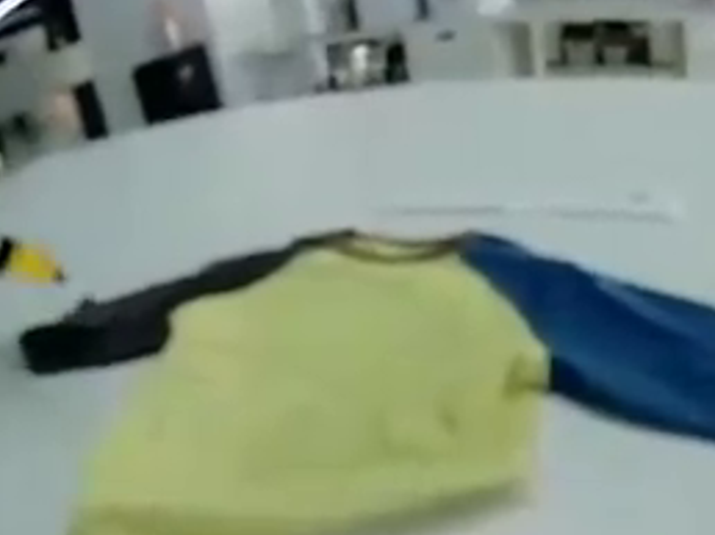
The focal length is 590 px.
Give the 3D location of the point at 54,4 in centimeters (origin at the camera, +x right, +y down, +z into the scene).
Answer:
(-193.8, -167.1, 302.7)

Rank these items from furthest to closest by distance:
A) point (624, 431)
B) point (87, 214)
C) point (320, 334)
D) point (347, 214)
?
point (87, 214)
point (347, 214)
point (320, 334)
point (624, 431)

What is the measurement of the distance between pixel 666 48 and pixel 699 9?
2485 millimetres

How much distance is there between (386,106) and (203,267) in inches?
20.64

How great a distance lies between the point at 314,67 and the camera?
3310 mm

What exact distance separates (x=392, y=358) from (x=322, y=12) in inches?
107.76

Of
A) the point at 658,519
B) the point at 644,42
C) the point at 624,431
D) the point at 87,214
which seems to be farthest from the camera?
the point at 644,42

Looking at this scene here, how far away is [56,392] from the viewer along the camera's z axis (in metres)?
0.464

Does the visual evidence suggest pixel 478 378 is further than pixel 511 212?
No

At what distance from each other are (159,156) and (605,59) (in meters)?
4.293

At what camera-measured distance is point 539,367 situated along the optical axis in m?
0.332

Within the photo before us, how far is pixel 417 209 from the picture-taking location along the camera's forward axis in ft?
1.928

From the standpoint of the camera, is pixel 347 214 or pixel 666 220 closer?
pixel 666 220

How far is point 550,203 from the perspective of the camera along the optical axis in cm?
53.4

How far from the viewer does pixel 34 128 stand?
4.842m

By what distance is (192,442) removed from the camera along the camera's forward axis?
33.8 cm

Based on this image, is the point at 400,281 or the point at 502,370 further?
the point at 400,281

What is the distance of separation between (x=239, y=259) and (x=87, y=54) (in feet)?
10.462

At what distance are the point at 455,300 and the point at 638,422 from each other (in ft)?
0.560

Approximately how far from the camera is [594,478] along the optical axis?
265mm

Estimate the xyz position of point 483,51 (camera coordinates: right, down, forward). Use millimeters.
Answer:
(522, -957, 2381)

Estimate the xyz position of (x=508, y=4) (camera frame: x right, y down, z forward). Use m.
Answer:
(0.685, -1.295, 2.550)

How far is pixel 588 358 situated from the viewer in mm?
331
